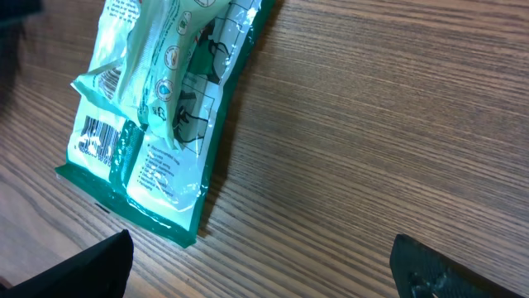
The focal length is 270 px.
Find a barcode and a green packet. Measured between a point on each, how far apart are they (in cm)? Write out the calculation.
Barcode: at (100, 136), depth ~ 21.2 cm
Green packet: at (144, 179), depth ~ 20.2 cm
Gap across the image ~ 5.2 cm
Depth gap = 21.2 - 20.2 = 1.0 cm
Distance = sqrt(gap across the image**2 + depth gap**2) = sqrt(5.2**2 + 1.0**2) = 5.3 cm
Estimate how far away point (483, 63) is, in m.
0.13
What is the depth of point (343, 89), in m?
0.16
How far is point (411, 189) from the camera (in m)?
0.15
